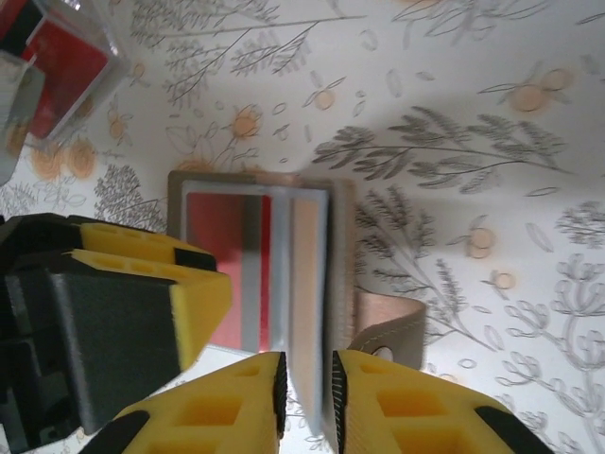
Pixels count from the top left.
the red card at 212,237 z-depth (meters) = 0.205
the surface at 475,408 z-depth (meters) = 0.062
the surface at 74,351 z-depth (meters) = 0.114
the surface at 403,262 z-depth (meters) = 0.175
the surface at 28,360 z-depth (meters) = 0.116
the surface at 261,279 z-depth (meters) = 0.195
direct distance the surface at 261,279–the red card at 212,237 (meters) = 0.037
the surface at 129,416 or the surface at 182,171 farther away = surface at 182,171
